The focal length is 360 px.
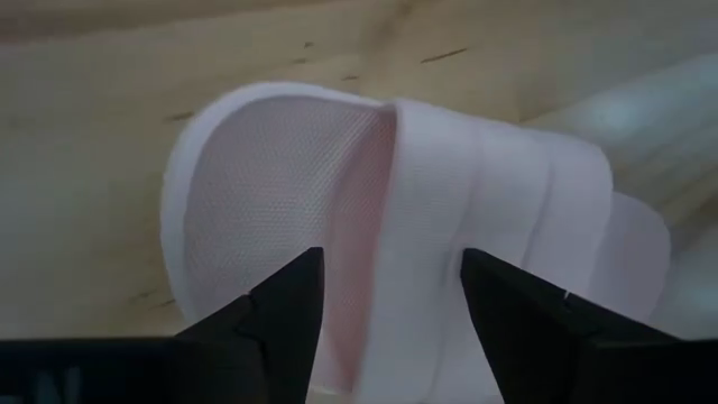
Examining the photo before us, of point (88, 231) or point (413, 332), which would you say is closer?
point (88, 231)

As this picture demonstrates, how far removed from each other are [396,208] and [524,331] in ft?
0.18

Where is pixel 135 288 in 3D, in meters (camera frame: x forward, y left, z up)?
(0.111, 0.069, -0.026)

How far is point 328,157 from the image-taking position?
129mm

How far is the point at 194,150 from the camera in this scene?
4.46 inches

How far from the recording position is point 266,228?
12.4cm

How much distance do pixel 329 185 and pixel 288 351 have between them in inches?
2.70

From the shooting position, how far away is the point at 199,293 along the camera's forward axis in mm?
119

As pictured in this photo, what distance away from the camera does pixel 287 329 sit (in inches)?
2.77

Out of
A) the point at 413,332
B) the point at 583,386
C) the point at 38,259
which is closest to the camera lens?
the point at 583,386

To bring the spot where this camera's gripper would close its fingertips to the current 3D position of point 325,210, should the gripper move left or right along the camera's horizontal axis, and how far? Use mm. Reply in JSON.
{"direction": "left", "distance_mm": 23}

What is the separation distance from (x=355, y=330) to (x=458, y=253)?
0.150ft

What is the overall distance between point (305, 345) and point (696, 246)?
1.193ft

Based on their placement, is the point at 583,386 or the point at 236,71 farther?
the point at 236,71

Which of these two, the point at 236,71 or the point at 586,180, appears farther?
the point at 586,180

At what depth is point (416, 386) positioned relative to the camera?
5.39 inches

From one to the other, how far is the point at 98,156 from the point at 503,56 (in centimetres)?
17.1

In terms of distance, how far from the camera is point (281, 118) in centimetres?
12.1

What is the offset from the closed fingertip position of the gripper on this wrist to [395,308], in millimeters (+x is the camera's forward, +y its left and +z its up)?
(17, -2, -17)

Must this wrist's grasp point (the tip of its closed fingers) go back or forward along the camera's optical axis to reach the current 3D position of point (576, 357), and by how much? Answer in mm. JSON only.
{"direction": "back", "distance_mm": 51}

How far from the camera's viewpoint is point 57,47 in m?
0.10

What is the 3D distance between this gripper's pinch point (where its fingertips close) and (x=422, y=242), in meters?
0.02

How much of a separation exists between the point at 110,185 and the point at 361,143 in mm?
79

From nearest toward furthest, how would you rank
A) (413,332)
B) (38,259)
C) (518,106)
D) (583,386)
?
(583,386), (38,259), (413,332), (518,106)

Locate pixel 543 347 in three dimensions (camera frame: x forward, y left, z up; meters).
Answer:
(0.067, -0.034, -0.026)

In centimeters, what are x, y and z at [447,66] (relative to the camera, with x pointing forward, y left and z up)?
(15.9, -3.8, 6.1)

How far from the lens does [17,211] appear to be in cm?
9.6
